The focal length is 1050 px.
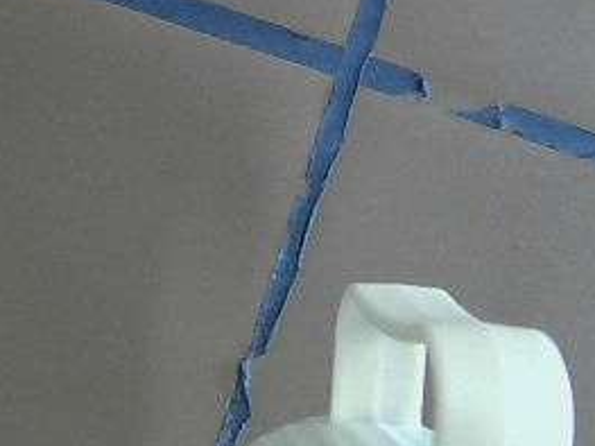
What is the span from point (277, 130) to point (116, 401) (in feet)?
0.349

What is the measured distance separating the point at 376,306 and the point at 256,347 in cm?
16.4

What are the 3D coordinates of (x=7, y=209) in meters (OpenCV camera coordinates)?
(-0.093, -0.004, 0.330)

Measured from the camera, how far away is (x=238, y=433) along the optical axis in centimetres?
36.7

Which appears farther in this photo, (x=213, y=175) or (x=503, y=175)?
(x=503, y=175)

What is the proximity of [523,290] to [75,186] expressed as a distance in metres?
0.167

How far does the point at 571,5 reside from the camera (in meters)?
0.384

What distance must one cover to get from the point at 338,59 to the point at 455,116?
0.156 ft

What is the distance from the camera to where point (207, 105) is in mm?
347

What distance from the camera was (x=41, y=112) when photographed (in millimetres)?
329

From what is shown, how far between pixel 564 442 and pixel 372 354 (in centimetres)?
5.8

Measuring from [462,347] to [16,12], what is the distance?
0.688 feet

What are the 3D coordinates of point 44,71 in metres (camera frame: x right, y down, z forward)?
(-0.080, -0.048, 0.328)

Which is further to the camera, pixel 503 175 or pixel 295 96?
pixel 503 175

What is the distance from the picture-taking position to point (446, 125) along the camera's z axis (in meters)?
0.375

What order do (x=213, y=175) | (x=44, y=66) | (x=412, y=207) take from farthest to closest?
(x=412, y=207) → (x=213, y=175) → (x=44, y=66)

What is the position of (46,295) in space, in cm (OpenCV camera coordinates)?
(-8.2, 2.4, 33.8)

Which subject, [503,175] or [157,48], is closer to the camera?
[157,48]

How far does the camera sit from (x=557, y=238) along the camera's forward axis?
396 mm

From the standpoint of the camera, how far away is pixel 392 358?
8.56 inches

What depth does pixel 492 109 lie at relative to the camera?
380 millimetres

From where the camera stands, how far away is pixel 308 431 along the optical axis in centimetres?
21.3

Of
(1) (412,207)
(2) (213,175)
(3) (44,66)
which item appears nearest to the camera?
(3) (44,66)
